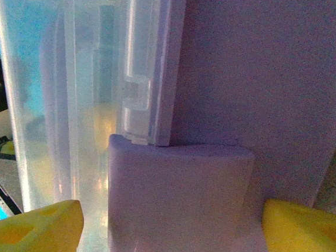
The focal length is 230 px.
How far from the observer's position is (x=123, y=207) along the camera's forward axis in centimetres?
8.0

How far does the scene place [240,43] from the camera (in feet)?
0.236

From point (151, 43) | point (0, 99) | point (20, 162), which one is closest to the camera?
point (151, 43)

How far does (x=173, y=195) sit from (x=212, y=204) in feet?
0.048

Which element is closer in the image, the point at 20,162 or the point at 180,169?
the point at 180,169

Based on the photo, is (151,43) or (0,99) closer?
(151,43)

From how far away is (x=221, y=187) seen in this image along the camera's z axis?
79 millimetres

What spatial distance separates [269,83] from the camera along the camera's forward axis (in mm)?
76

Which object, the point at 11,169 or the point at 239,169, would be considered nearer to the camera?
the point at 239,169

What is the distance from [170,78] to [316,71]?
49 mm

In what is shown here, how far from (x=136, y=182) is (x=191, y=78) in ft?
0.128

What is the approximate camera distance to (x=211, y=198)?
0.080 meters

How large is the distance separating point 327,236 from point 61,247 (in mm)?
81

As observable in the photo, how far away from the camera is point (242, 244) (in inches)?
3.73

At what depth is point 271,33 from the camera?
2.81 inches

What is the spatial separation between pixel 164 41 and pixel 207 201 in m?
0.055

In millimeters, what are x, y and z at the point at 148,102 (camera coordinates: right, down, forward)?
(-6, -8, 74)

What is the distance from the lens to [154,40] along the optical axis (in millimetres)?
69

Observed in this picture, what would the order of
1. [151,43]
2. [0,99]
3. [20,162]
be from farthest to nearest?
[0,99] > [20,162] > [151,43]

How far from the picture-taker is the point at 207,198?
0.080m

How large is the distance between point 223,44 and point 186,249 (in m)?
0.075

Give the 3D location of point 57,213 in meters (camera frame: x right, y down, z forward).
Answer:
(-0.037, 0.029, 0.077)

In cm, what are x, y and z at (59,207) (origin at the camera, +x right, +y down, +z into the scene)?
(-3.9, 2.9, 8.2)
